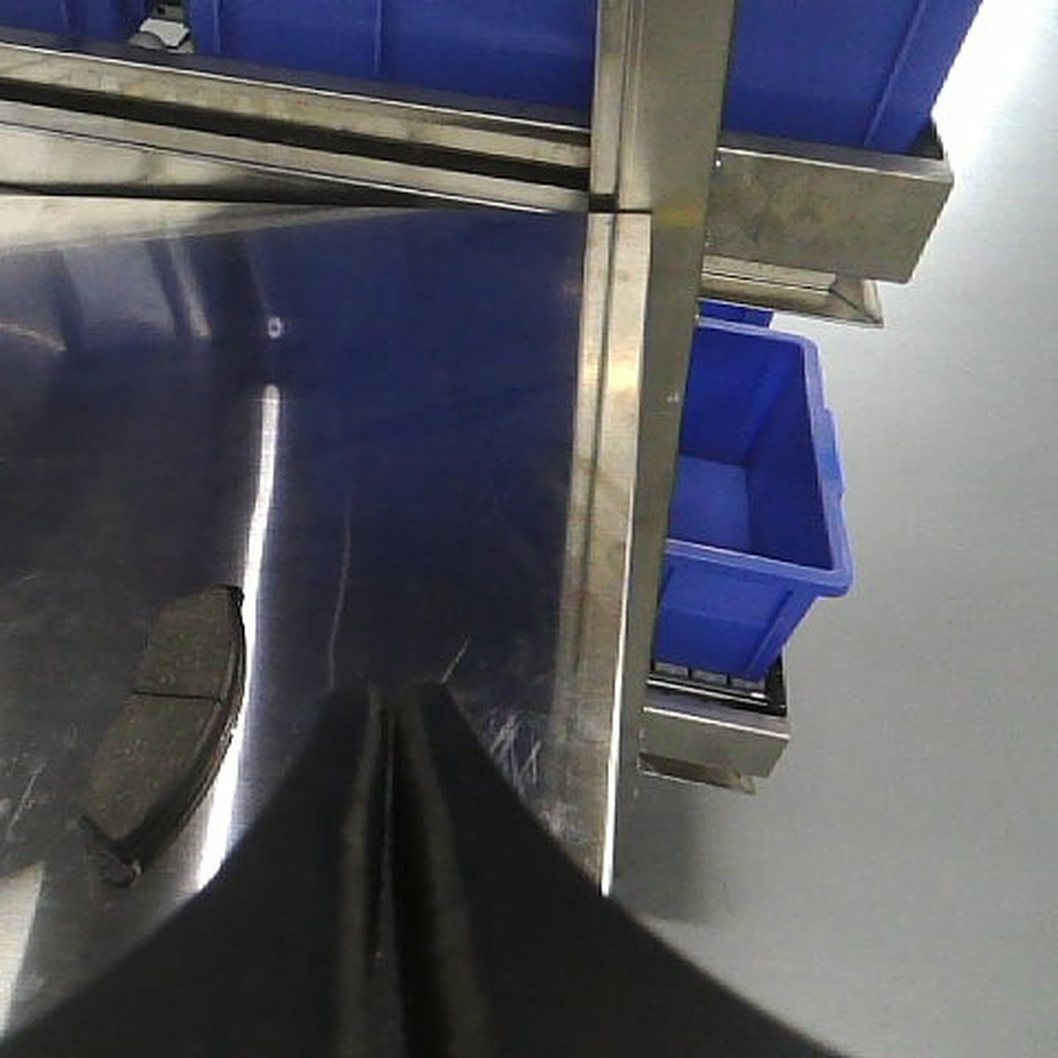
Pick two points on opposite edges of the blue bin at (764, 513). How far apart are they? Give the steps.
Actual span ≈ 36.8 cm
Edge pixels: (744, 677), (787, 336)
Apparent span = sqrt((787 - 744)^2 + (677 - 336)^2) = 344 px
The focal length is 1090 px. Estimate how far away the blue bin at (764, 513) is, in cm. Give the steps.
Distance = focal length * actual span / apparent span = 1090 * 36.8 / 344 = 116.6 cm
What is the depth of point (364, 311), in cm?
54.8
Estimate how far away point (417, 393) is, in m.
0.50
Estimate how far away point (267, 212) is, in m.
0.62
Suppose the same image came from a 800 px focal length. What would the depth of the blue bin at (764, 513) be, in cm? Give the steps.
Distance = focal length * actual span / apparent span = 800 * 36.8 / 344 = 85.6 cm
